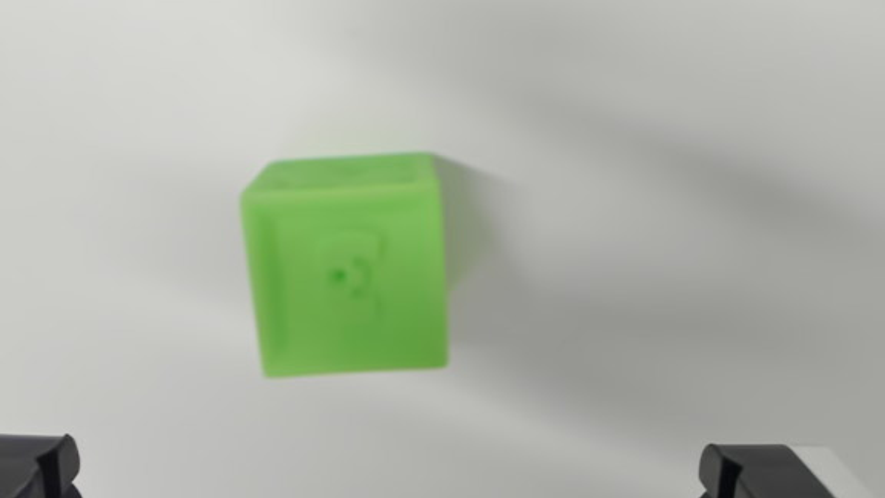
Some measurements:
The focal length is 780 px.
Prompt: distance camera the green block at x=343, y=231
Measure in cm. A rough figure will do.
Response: roughly 21 cm

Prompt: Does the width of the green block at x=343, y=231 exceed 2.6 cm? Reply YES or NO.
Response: YES

